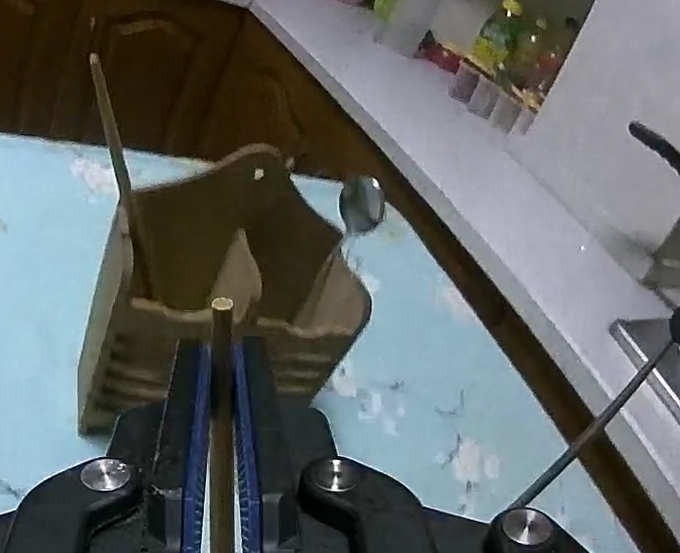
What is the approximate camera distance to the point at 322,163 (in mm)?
1021

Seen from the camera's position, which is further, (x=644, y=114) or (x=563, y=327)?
(x=644, y=114)

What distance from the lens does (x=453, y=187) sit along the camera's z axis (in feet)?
2.701

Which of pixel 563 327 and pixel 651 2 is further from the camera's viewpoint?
pixel 651 2

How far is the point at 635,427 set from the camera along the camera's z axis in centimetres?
55.8

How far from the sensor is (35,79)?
1163 millimetres

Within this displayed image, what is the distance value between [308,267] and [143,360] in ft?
0.407

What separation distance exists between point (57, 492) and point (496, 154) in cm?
105.3

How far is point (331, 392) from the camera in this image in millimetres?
493

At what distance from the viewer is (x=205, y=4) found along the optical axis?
4.012 ft

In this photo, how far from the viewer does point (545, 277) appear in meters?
0.727

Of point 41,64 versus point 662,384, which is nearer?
point 662,384

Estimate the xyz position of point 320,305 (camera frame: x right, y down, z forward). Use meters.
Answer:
(-0.012, 0.018, 0.400)

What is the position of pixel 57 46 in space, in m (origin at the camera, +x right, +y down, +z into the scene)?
(-0.580, -0.476, 1.135)

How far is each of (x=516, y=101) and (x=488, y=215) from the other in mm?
431

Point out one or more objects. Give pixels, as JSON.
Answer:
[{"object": "wooden utensil holder", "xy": [214, 304]}, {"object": "wooden chopstick", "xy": [224, 507]}]

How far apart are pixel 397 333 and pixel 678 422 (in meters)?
0.344

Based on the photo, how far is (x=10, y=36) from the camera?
1.071 m
